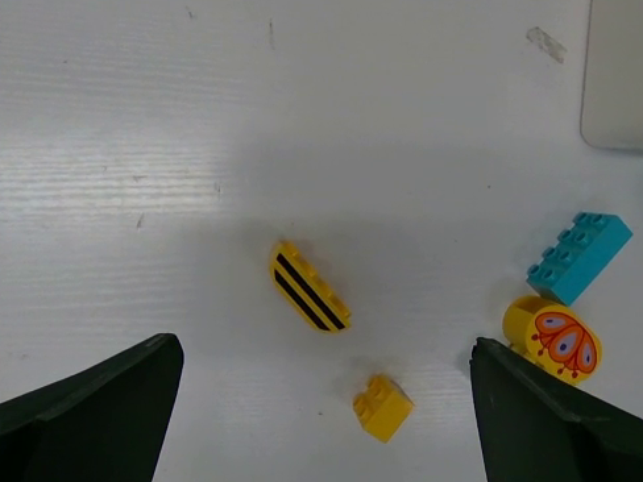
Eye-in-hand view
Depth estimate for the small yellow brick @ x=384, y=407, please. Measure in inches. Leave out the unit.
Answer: 12.7
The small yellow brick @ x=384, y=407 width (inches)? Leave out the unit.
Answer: 1.4
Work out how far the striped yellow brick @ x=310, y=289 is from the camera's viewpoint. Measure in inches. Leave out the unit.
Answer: 11.7
